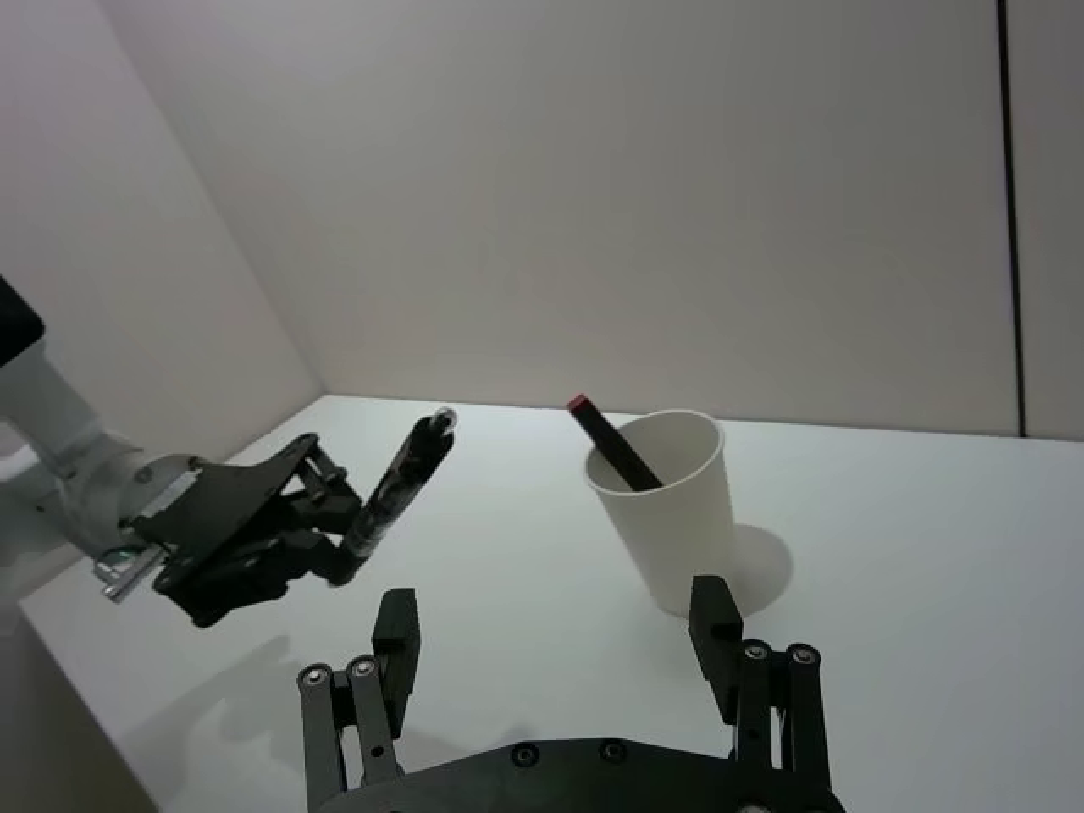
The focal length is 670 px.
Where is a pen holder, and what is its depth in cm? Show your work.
Pixel: (674, 529)
Edges: (635, 421), (723, 577)
Apparent size = sqrt((723 - 635)**2 + (577 - 421)**2) = 179 px
Real size ~ 11.1 cm
Distance from the camera = focal length * real size / apparent size = 670 * 11.1 / 179 = 41.5 cm
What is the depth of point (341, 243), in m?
0.799
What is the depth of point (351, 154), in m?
0.701
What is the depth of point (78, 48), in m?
0.762
